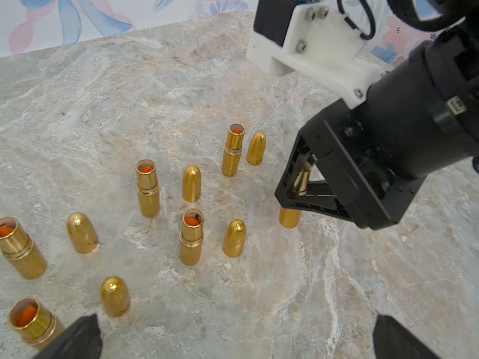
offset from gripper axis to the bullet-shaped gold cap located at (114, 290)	left: 8.6 cm, down: 8.0 cm
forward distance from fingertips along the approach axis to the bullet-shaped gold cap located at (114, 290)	8.1 cm
